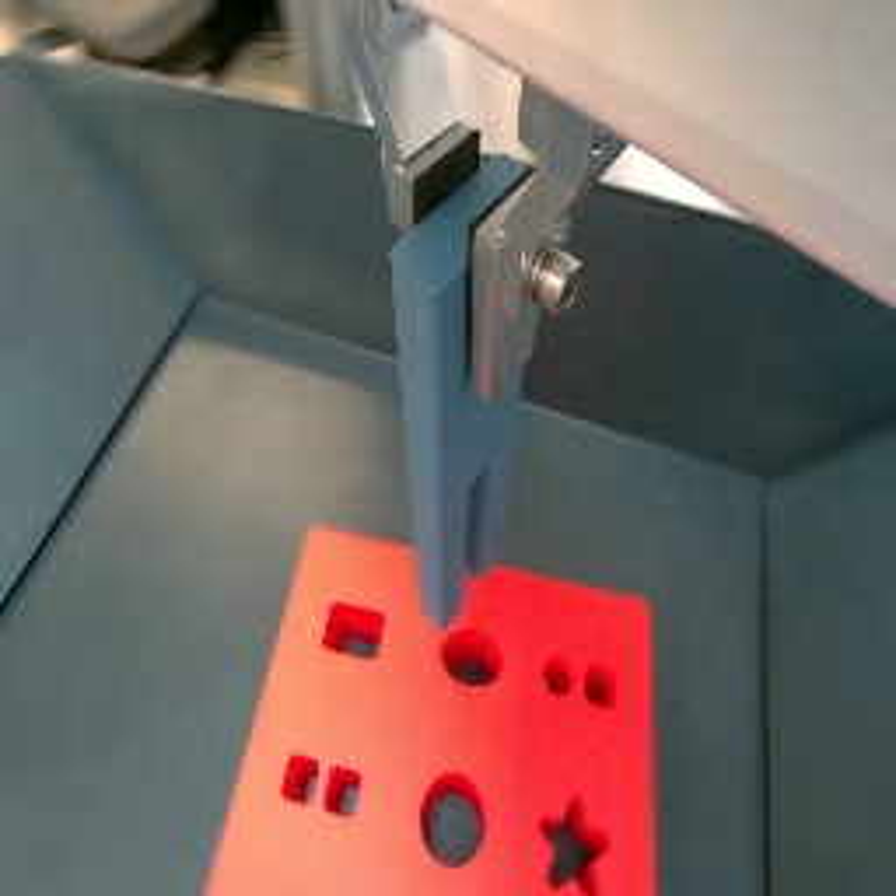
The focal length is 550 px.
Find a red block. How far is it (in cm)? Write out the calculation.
Pixel: (379, 743)
Endpoints: (260, 710), (649, 710)
Size in pixels = 649 − 260 = 389 px
True size ≈ 23.0 cm
Distance from the camera = focal length × true size ÷ size in pixels = 550 × 23.0 ÷ 389 = 32.5 cm
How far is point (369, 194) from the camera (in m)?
0.43
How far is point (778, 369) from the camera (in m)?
0.39
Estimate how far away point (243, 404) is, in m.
0.48
